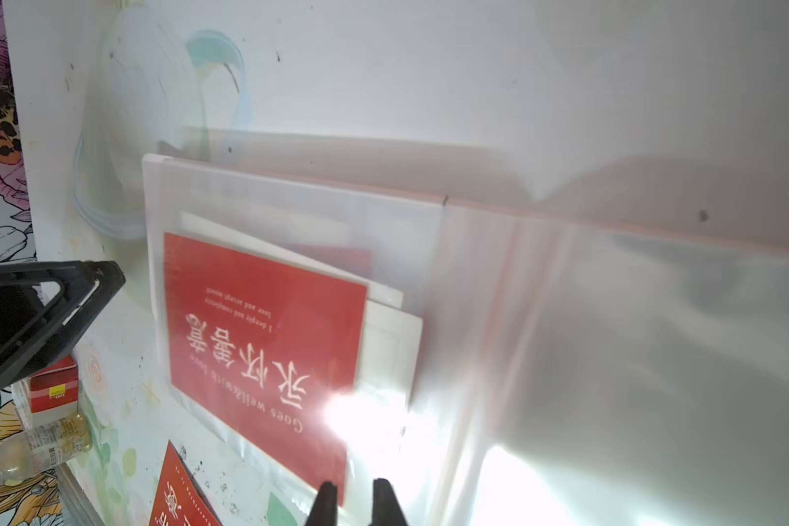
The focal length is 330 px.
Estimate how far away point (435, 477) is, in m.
0.123
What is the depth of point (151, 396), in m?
0.293
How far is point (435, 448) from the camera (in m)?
0.120
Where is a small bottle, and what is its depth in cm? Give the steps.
Position in the image: (34, 450)
Endpoints: (25, 431), (42, 470)
Size in the image = sqrt((42 - 25)^2 + (470 - 431)^2) = 43 px
Real size: about 4.8 cm
Depth = focal length * real size / size in the image = 330 * 4.8 / 43 = 36.8 cm
